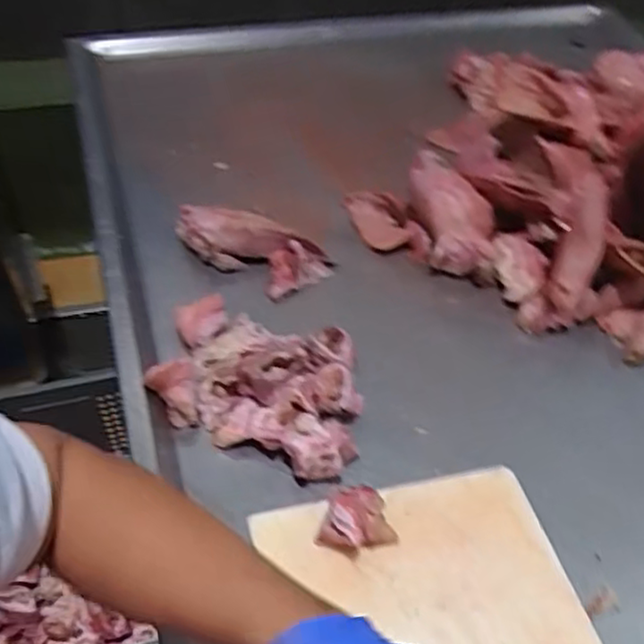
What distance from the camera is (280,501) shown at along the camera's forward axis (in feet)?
2.323

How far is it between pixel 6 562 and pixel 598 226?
0.787 meters

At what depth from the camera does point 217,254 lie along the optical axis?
94.9 cm

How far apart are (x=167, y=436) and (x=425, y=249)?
0.451 metres

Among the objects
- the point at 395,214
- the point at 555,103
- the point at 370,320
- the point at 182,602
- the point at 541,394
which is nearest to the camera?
the point at 182,602

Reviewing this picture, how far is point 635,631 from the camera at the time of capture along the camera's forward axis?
64.2cm

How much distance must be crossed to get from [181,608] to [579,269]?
0.721 meters

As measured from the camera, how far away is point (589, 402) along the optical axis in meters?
0.824

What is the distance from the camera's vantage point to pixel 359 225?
3.479ft

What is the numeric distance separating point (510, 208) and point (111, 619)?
0.860 meters

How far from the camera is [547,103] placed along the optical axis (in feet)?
3.694

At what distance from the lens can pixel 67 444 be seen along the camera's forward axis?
0.410 m

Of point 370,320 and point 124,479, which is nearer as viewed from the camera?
point 124,479

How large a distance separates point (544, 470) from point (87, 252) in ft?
5.278

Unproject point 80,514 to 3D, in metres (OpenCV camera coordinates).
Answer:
(-0.137, 0.109, 0.377)

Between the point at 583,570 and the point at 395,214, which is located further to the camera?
the point at 395,214

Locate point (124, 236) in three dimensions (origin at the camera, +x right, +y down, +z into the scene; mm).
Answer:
(-270, -113, 965)

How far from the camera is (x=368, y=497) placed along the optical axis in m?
0.669

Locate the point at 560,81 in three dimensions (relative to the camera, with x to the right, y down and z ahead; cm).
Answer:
(36.7, -36.3, 112.3)

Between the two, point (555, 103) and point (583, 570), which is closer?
point (583, 570)

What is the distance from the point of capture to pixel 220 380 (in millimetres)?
781

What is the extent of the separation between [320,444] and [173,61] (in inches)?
34.87

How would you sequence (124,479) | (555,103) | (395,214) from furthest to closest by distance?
(555,103)
(395,214)
(124,479)
